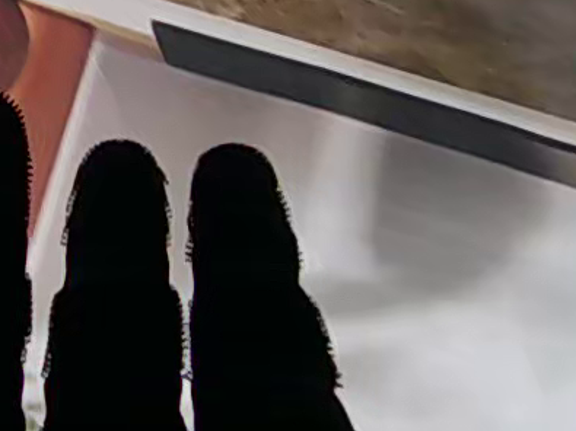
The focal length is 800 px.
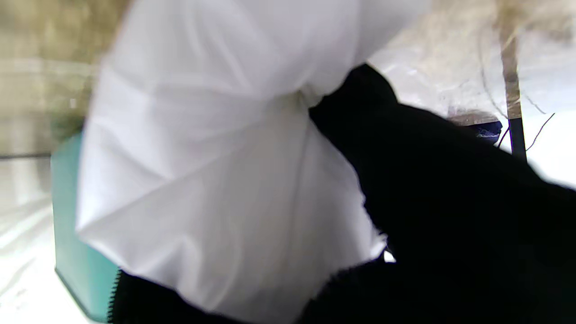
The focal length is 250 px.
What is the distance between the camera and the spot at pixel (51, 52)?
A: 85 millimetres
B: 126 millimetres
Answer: A
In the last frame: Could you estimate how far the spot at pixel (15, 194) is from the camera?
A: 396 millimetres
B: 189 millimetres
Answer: A
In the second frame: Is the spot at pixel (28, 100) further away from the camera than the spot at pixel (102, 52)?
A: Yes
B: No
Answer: A
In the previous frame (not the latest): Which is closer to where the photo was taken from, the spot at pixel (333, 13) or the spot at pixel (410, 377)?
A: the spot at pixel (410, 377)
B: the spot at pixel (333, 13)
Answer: B
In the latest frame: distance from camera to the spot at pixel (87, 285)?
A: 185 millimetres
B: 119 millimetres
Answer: A
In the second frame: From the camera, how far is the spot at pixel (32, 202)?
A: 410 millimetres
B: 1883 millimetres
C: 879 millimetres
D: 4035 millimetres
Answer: A
